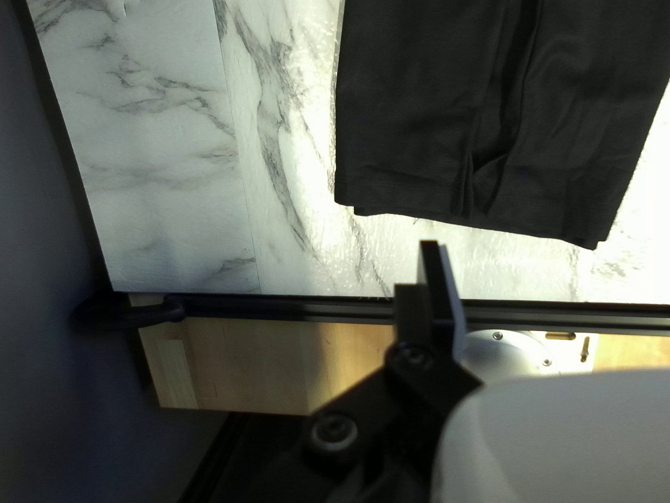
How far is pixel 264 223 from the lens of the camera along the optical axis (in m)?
0.477

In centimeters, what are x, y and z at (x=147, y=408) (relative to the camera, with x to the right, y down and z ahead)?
(-23.3, 19.7, 65.4)

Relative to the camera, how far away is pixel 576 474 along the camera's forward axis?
64 millimetres

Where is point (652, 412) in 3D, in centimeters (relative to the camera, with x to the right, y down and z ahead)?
(4.6, 2.4, 7.1)

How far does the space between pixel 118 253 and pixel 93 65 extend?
174 millimetres

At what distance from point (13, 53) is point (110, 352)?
0.309 metres

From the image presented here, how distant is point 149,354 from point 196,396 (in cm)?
7.2

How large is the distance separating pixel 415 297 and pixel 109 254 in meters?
0.463

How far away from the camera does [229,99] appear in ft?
1.429

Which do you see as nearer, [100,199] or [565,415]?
[565,415]

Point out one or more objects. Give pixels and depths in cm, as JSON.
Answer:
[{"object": "hems", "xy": [485, 218], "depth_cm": 42.2}, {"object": "dark rail", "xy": [579, 314], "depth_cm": 44.1}]

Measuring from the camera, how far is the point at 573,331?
17.59 inches

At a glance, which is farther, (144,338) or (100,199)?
(144,338)

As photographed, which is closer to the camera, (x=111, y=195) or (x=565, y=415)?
(x=565, y=415)

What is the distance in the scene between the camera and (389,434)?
10.0cm

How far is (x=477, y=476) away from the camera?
0.220 ft

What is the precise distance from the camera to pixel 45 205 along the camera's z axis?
1.624 feet

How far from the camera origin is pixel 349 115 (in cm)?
40.7
